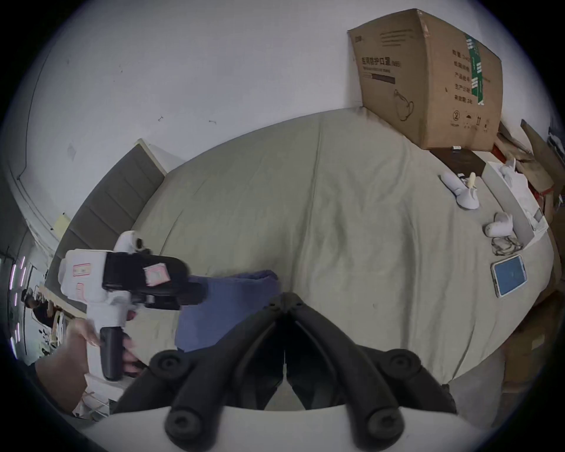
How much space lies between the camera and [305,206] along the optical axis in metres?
0.390

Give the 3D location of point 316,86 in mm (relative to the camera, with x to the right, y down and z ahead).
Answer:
(192, -794, 720)

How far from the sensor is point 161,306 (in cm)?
15.0

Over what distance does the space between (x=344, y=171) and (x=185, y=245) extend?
20.03 inches

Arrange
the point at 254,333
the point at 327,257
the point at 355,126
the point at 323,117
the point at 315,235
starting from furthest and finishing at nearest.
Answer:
1. the point at 323,117
2. the point at 355,126
3. the point at 315,235
4. the point at 327,257
5. the point at 254,333

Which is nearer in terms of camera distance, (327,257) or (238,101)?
(327,257)

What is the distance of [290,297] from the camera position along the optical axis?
102 mm

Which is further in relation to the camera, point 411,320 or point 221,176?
point 221,176

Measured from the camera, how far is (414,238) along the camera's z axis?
25.5 centimetres

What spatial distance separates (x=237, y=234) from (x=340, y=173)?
0.319 meters

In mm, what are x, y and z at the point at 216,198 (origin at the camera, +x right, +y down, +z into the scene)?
(-230, -98, 547)

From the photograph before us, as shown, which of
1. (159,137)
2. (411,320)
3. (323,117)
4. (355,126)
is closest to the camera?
(411,320)

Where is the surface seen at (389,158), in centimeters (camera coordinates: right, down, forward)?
(32.1, -20.3, 40.8)

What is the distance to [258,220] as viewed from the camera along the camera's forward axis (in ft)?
1.344

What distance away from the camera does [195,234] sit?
18.13 inches

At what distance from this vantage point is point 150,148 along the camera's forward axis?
932mm

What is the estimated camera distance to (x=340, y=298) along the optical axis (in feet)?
0.802

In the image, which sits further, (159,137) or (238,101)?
(159,137)

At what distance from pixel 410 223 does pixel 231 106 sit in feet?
3.458

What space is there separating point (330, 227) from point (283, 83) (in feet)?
2.920

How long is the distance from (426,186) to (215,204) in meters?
0.624

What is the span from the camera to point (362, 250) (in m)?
0.281

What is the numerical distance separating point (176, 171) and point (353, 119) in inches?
46.23
